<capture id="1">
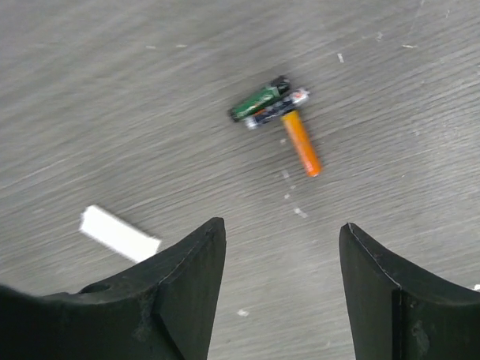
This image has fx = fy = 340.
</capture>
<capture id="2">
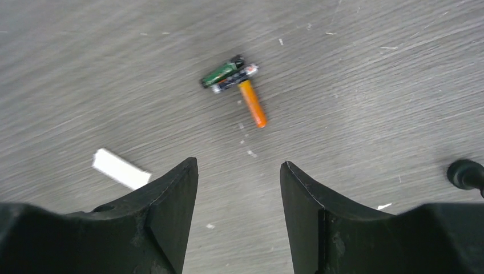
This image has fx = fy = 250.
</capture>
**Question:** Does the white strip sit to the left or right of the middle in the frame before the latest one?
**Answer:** Left.

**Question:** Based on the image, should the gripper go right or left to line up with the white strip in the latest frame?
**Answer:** Left.

